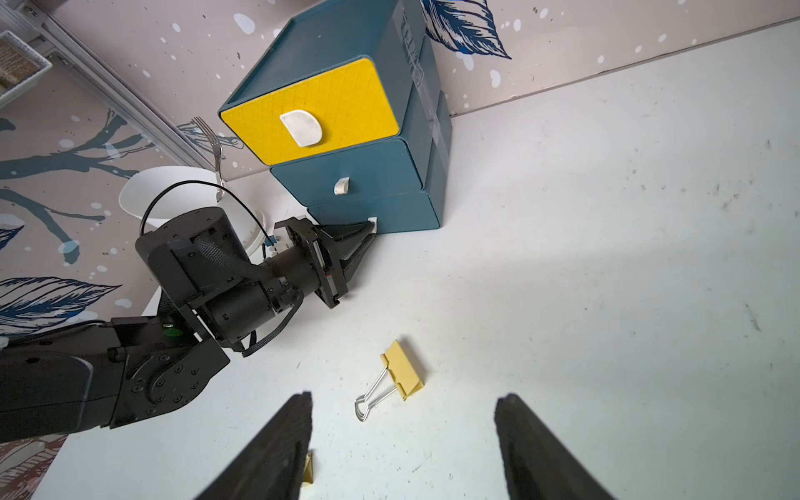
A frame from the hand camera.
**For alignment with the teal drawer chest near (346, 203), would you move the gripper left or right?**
left

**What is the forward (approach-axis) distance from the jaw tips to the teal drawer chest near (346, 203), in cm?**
30.0 centimeters

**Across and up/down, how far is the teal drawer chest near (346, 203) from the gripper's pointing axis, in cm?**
left 7.7 centimeters, down 3.2 centimeters

